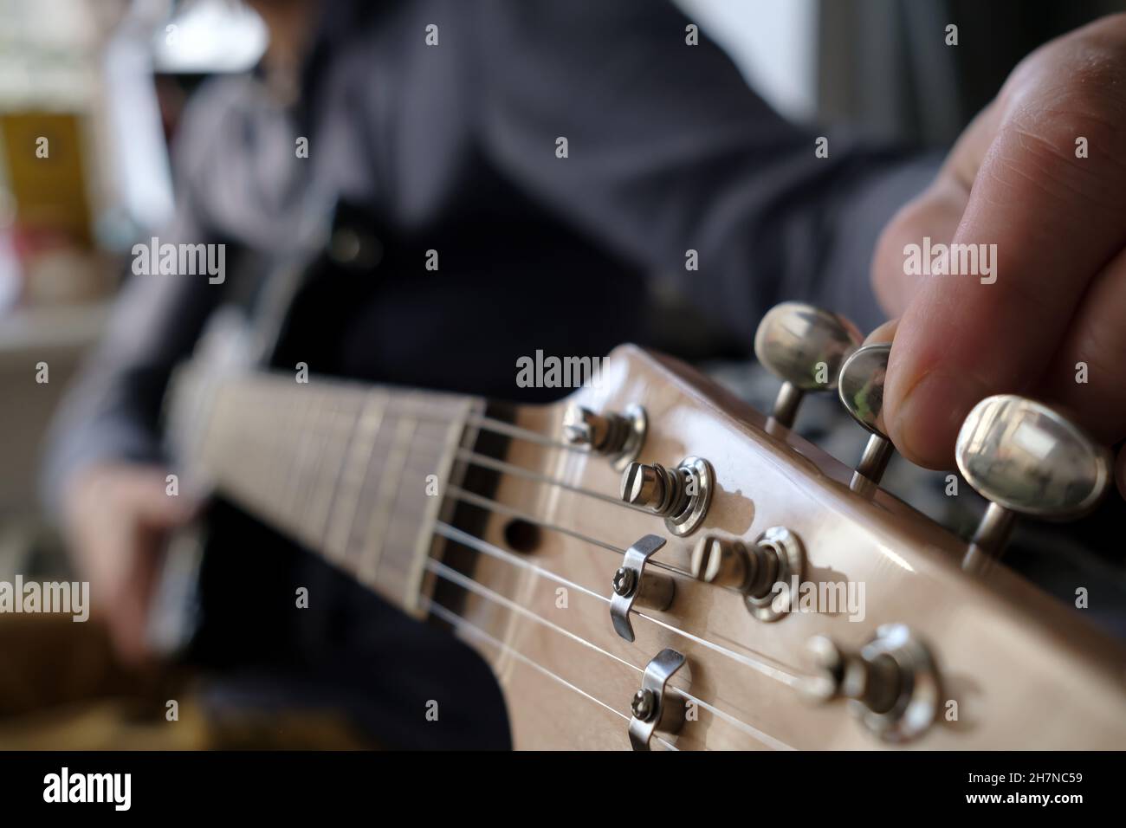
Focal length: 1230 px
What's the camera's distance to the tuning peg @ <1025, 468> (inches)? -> 6.5in.
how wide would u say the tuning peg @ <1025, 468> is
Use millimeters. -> 20mm.
